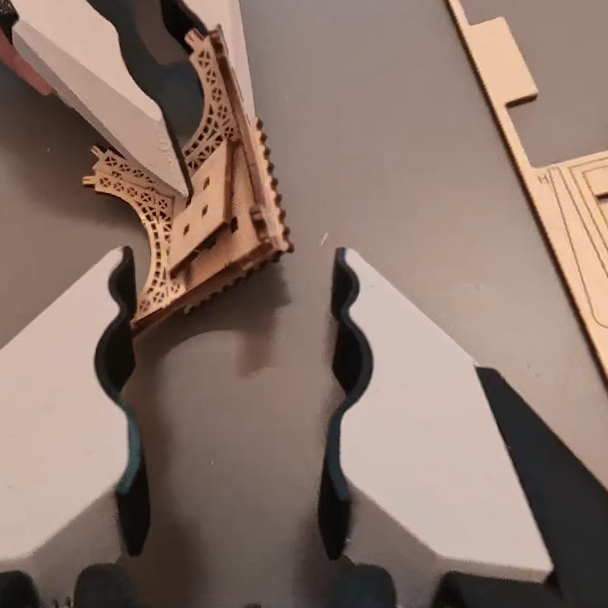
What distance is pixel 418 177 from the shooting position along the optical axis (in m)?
0.17

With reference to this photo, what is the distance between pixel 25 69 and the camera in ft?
0.50

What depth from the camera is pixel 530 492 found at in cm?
7.5

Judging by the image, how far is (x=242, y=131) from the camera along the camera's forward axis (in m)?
0.14

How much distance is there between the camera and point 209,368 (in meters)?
0.16

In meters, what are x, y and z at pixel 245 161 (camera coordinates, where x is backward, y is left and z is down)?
(-0.150, 0.019, -0.042)

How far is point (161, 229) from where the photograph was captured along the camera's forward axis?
0.17m

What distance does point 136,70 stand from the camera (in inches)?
8.28

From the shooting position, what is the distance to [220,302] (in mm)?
167

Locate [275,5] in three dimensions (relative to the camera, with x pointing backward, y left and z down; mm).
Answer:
(-206, 14, -120)

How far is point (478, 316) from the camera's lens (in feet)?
0.50
